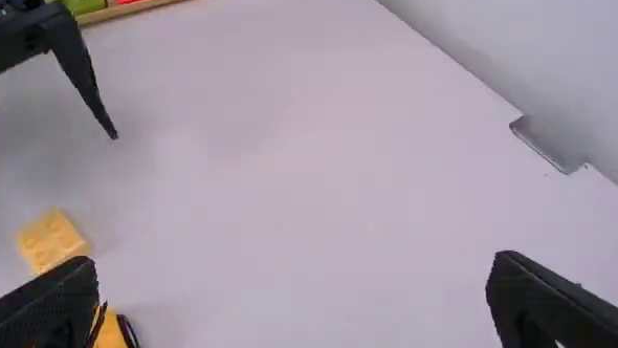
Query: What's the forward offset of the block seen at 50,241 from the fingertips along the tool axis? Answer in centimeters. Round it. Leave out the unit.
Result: 13
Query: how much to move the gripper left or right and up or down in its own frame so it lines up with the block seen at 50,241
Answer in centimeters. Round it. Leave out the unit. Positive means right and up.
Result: [-16, -11]
